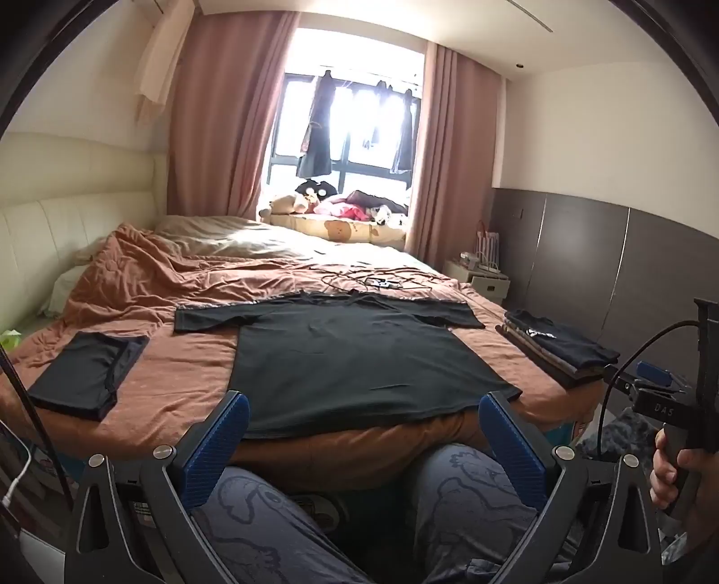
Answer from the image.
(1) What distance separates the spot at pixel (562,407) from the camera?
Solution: I'd estimate 52.9 centimetres.
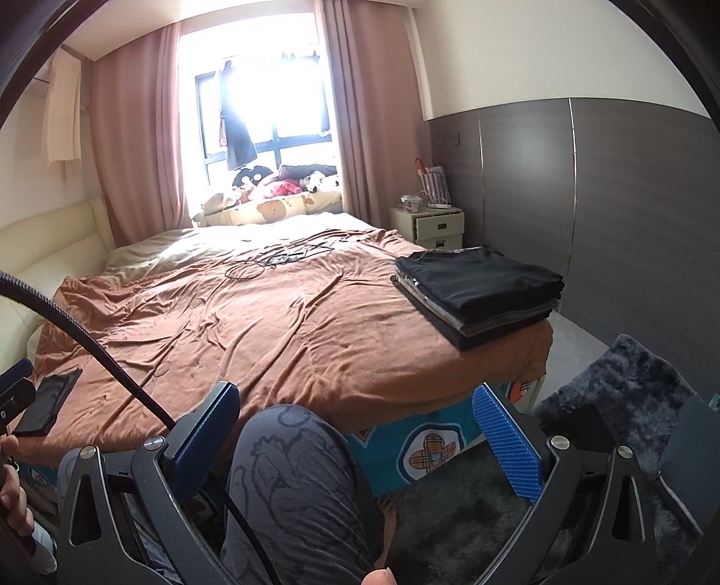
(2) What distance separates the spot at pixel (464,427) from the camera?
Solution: I'd estimate 53.1 centimetres.
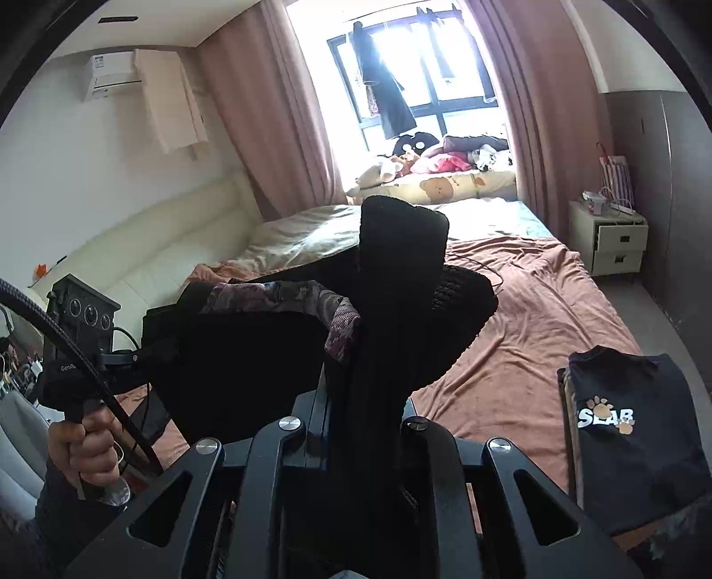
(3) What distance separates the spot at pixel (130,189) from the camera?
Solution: I'd estimate 111.1 centimetres.
